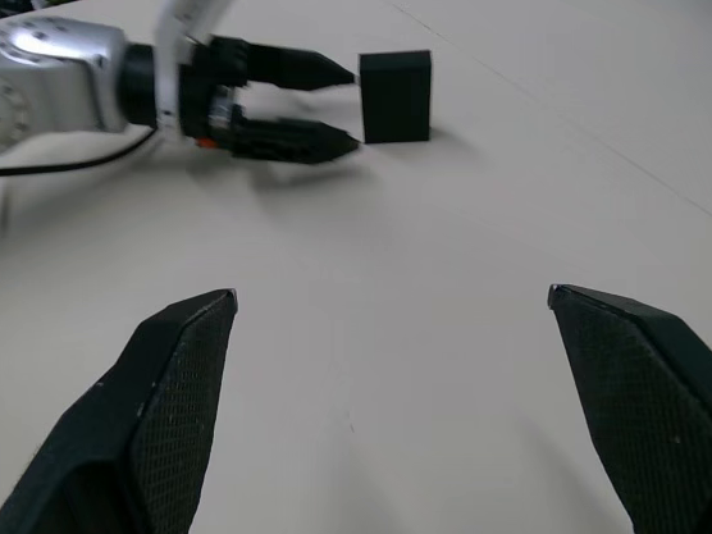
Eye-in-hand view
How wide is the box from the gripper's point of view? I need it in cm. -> 4.2 centimeters
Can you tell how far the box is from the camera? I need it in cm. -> 31.2 centimeters
